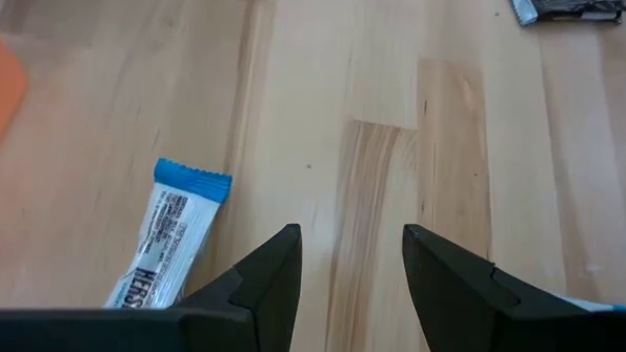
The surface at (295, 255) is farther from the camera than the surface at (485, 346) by 28 millimeters.
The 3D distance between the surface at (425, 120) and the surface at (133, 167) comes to 153 millimeters.
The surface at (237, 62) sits 183 millimeters from the camera.
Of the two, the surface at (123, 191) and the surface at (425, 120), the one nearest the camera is the surface at (123, 191).
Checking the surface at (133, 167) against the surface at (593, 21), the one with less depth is the surface at (133, 167).
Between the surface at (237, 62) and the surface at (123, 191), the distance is 86 millimeters.
